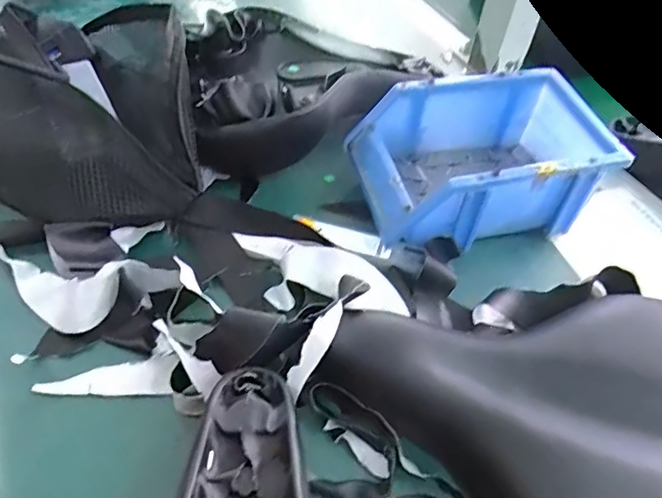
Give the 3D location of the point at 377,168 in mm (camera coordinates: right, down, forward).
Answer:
(36, -62, 421)

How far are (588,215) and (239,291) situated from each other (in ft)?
0.947

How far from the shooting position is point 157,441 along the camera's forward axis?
0.328 metres

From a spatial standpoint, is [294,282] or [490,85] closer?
[294,282]

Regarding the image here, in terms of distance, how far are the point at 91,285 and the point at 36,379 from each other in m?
0.064

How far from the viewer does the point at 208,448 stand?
0.271 meters

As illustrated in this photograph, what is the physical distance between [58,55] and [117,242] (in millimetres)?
202

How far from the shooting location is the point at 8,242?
386 millimetres

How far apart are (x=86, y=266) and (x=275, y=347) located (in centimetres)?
14.5

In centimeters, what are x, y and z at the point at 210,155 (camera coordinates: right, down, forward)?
(-9.2, -7.1, 41.2)

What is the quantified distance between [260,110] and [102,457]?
264 mm

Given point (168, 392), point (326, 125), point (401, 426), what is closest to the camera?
point (401, 426)

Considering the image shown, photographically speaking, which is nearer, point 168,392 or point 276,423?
point 276,423

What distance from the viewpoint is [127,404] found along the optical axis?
12.92 inches

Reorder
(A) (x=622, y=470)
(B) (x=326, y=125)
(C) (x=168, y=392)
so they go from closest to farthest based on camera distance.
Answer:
(A) (x=622, y=470) < (C) (x=168, y=392) < (B) (x=326, y=125)

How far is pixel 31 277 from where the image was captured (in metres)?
0.377

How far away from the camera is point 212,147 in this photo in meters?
0.405

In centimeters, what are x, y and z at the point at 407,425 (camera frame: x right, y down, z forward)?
(4.2, 9.7, 29.8)

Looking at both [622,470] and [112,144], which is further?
[112,144]

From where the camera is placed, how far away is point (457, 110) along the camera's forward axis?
0.459 m

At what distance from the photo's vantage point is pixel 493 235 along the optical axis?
425 mm

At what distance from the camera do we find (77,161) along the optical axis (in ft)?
1.288

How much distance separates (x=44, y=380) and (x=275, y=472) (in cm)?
16.4
